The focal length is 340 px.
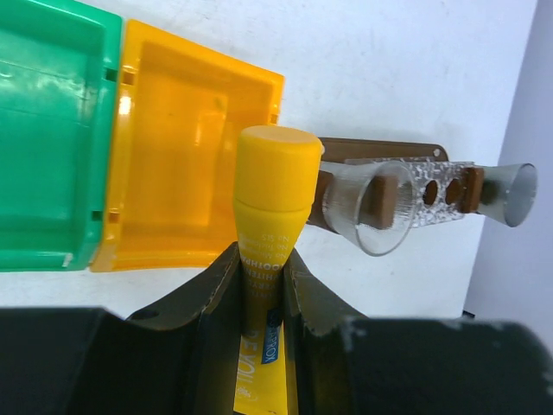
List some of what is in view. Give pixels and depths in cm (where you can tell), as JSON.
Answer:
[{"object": "clear flared cup", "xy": [371, 208]}, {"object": "glossy yellow bin", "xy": [182, 156], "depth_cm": 31.4}, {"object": "toothpaste", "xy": [275, 185], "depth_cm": 10.6}, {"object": "dark wooden tray", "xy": [346, 147], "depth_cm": 39.2}]

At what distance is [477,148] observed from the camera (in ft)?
1.977

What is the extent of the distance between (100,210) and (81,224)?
0.026 meters

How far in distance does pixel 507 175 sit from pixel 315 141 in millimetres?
403

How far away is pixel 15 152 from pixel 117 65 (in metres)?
0.114

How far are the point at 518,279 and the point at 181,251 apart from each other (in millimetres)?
684

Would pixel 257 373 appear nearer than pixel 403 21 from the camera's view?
Yes

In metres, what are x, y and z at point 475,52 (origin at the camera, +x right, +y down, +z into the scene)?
(0.321, -0.254, 0.536)

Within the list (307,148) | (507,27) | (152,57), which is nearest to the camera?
(307,148)

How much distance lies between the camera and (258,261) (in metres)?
0.120

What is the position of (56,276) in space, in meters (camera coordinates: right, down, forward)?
(-0.183, 0.055, 0.283)

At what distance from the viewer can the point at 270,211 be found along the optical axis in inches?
4.32

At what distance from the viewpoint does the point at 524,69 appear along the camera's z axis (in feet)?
2.099

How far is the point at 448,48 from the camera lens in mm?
496

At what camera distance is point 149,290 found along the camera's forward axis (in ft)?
1.084

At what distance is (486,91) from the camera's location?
0.579 metres

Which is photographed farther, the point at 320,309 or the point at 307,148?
the point at 307,148

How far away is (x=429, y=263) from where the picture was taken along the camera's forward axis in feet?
1.967
